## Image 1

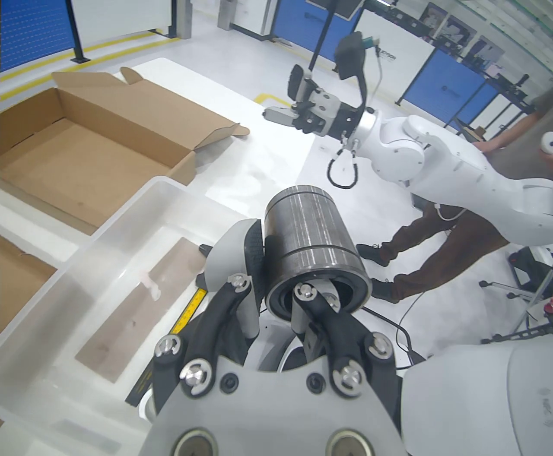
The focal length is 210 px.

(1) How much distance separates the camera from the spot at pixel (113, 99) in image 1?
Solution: 0.422 meters.
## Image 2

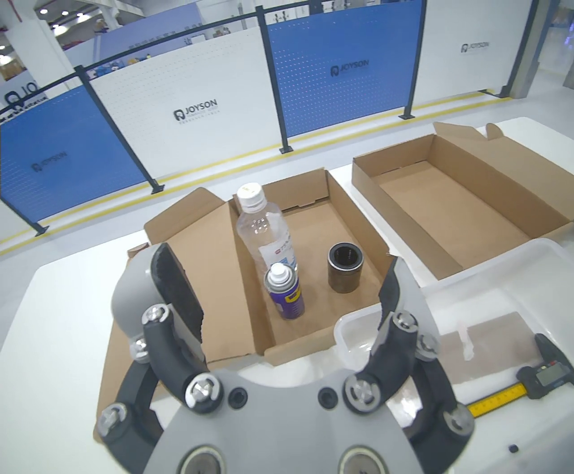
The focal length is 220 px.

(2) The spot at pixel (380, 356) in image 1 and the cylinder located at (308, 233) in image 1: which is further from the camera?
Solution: The cylinder located at (308, 233) in image 1, I'd say.
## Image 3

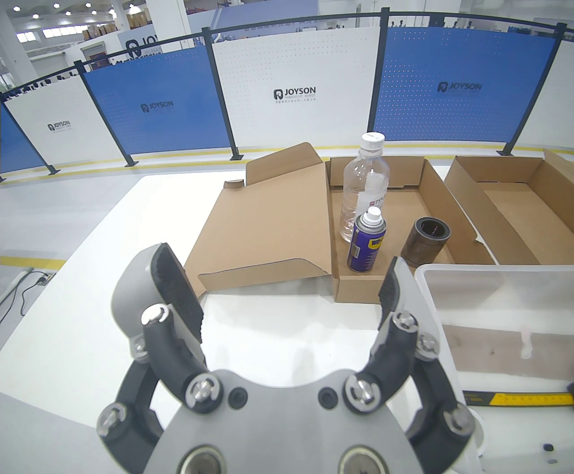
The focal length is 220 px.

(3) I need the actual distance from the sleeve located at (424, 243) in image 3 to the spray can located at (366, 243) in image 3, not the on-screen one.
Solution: My estimate is 0.090 meters.
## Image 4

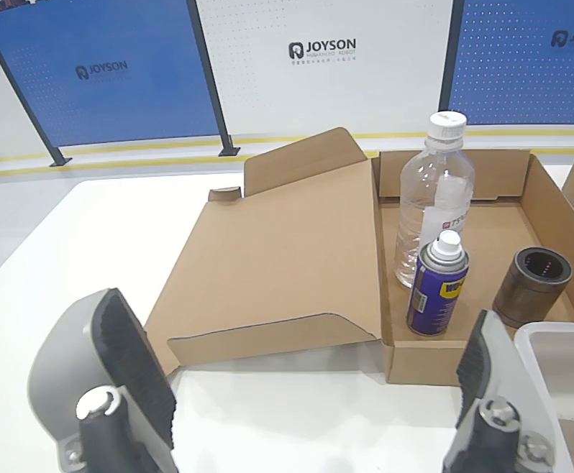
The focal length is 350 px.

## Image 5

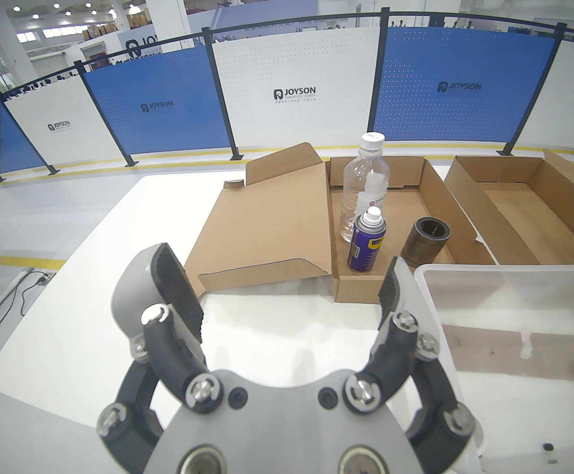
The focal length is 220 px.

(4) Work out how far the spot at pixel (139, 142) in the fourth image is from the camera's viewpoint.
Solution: Roughly 2.902 meters.
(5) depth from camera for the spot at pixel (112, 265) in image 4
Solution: Roughly 0.503 meters from the viewpoint.
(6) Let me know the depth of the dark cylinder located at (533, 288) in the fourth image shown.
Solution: Roughly 0.295 meters.
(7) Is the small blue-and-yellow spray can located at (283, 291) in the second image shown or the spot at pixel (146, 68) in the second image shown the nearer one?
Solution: Should be the small blue-and-yellow spray can located at (283, 291) in the second image shown.
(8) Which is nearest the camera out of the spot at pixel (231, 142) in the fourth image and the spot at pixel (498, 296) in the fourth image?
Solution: Should be the spot at pixel (498, 296) in the fourth image.
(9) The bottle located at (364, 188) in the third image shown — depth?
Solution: Its depth is about 0.308 meters.
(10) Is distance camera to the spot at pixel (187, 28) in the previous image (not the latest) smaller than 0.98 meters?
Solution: no
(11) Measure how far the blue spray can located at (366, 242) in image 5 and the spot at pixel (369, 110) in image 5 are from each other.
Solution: Estimated: 2.312 meters.
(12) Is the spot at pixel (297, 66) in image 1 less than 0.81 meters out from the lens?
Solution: yes
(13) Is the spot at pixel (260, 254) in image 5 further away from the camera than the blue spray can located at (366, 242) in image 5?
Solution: yes
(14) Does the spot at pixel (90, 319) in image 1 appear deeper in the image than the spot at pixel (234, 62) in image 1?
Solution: no
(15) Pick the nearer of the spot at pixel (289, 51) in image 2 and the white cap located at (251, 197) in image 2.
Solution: The white cap located at (251, 197) in image 2 is closer to the camera.
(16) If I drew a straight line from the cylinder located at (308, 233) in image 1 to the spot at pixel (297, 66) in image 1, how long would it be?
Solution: ~0.390 meters
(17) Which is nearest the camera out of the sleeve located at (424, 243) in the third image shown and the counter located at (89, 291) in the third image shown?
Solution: It looks like the sleeve is nearer.
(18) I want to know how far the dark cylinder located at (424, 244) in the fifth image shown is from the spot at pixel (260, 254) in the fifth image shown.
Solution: 0.251 meters
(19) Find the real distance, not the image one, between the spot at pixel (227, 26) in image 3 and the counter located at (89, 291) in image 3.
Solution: That's roughly 2.384 meters.
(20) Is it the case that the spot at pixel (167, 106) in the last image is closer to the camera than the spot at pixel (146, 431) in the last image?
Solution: no
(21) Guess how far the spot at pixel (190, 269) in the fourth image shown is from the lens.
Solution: 0.460 meters or so.
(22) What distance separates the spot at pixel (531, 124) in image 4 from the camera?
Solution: Roughly 2.259 meters from the viewpoint.
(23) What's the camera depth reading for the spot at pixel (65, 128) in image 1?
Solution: About 0.395 meters.
